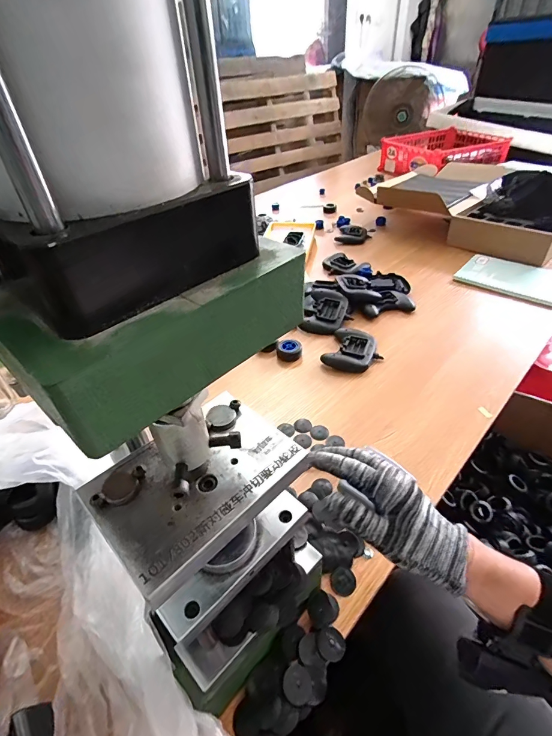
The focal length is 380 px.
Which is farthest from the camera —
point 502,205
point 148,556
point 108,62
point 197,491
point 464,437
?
point 502,205

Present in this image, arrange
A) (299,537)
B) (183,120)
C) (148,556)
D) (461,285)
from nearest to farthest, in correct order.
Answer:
(183,120) → (148,556) → (299,537) → (461,285)

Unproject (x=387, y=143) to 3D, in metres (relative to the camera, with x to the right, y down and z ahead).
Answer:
(0.585, -1.181, 1.978)

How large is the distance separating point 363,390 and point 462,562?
1.384 ft

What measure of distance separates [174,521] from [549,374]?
4.327ft

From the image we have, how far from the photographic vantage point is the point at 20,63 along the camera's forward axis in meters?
0.10

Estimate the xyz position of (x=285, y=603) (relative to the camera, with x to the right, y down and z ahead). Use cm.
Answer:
(0.9, 22.3, 35.6)

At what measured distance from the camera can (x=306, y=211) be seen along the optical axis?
63.69 inches

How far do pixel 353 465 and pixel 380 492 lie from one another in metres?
0.03

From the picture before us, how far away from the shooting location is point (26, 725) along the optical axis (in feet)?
1.00

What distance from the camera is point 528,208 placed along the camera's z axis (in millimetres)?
1245

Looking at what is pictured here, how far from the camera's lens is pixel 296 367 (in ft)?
2.58

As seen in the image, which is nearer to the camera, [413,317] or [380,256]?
[413,317]

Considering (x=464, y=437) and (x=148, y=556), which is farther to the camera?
(x=464, y=437)

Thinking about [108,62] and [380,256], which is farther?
[380,256]

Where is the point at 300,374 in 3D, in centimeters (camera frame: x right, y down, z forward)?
(4.9, 1.4, 76.6)

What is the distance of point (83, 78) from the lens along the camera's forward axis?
10.7 centimetres

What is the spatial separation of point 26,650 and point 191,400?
1.205 ft

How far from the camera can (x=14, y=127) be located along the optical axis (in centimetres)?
9.7

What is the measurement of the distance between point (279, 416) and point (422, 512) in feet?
1.22

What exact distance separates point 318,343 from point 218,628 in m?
0.60

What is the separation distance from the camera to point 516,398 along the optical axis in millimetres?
1051

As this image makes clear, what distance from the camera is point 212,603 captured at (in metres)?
0.29
